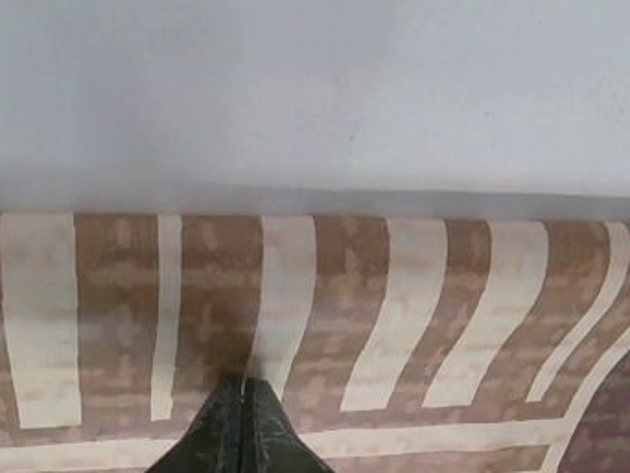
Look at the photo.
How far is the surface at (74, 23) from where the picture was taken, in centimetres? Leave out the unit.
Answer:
10.7
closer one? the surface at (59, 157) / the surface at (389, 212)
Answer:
surface at (59, 157)
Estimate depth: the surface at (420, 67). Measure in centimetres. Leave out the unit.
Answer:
12.5
